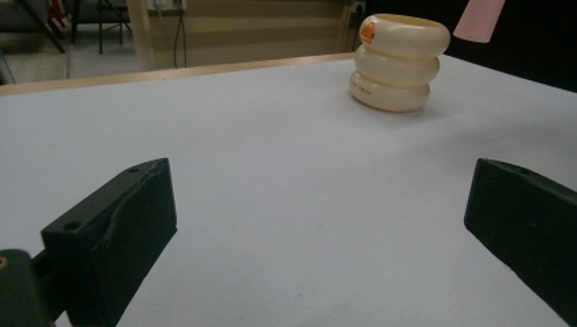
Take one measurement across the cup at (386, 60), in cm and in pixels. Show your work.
Real span ≈ 9.6 cm
Edge pixels: (356, 54), (437, 71)
Span in the image = sqrt((437 - 356)^2 + (71 - 54)^2) = 83 px
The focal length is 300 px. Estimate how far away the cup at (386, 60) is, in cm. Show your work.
Distance from the camera = focal length * real span / span in the image = 300 * 9.6 / 83 = 34.7 cm
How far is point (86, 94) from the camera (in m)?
0.333
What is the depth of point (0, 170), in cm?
21.6
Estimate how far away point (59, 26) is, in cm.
304.3
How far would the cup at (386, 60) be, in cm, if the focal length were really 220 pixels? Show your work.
Distance from the camera = focal length * real span / span in the image = 220 * 9.6 / 83 = 25.4 cm
